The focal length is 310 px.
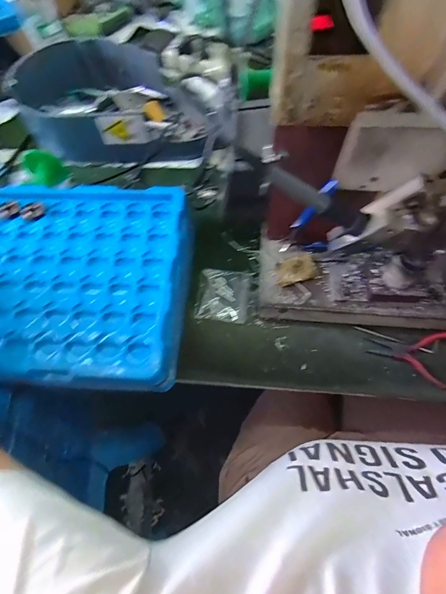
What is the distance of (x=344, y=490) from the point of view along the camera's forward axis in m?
0.258

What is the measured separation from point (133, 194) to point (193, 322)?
20.8cm

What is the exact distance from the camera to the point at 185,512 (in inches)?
37.85

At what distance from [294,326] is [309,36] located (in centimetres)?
30.3

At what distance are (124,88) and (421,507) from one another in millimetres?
781

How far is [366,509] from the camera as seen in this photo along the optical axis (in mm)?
239

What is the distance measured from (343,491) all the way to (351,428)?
1.298 feet

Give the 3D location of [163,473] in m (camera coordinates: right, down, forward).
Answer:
(-0.187, 0.560, 0.976)

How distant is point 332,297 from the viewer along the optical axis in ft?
1.226

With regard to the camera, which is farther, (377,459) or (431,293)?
(431,293)

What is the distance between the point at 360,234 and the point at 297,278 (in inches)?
4.43

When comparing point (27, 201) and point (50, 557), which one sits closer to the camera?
point (50, 557)

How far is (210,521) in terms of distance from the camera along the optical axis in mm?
224

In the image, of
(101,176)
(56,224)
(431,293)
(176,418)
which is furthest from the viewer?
(176,418)

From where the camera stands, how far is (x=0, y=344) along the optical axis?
37.4 cm

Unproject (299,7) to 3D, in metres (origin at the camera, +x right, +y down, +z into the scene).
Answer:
(0.051, -0.195, 0.208)

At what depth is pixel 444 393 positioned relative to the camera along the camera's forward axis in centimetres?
37.0

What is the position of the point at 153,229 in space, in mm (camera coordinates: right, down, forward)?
(-97, -94, 431)

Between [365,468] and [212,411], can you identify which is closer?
[365,468]

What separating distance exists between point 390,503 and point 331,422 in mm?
383

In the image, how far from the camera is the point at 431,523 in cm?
22.1

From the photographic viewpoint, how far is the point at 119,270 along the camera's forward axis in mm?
410

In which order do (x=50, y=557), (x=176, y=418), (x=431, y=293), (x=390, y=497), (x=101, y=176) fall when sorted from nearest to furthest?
(x=50, y=557), (x=390, y=497), (x=431, y=293), (x=101, y=176), (x=176, y=418)
